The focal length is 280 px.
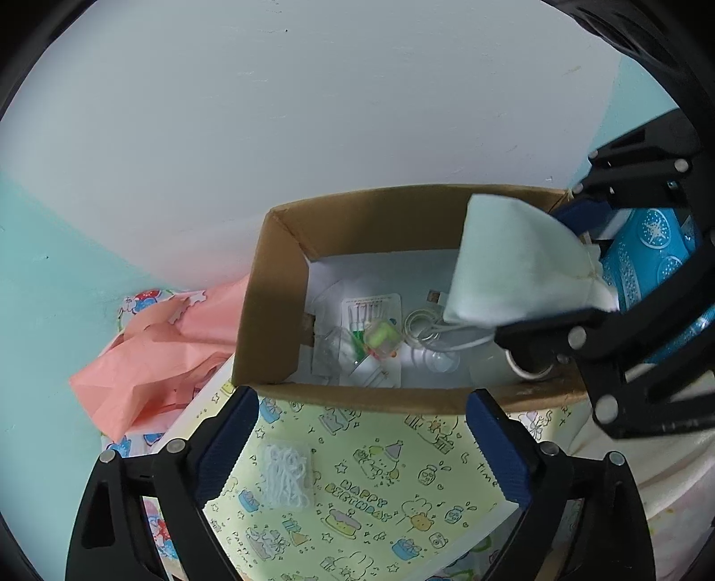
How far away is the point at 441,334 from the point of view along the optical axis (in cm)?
30.1

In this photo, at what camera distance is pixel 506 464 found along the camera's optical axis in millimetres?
71

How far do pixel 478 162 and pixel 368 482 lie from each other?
371 millimetres

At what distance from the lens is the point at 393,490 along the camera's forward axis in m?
0.252

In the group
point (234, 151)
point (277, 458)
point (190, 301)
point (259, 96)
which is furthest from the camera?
point (190, 301)

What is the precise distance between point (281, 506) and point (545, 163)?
0.519m

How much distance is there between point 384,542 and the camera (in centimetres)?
22.6

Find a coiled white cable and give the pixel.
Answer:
[425, 326]

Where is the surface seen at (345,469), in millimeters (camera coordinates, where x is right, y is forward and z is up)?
(-16, 273, -185)

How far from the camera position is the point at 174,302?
0.450 meters

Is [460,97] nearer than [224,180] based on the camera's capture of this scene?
Yes

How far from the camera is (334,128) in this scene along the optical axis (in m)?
0.215

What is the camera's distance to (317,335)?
0.337m

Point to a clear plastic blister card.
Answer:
(371,340)

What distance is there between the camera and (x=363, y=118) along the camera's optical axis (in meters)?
0.206

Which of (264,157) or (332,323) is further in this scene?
(332,323)

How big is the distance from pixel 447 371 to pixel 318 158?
10.41 inches

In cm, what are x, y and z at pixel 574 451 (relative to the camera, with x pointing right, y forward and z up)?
(23.5, 19.9, -15.8)

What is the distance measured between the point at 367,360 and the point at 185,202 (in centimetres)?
29.9
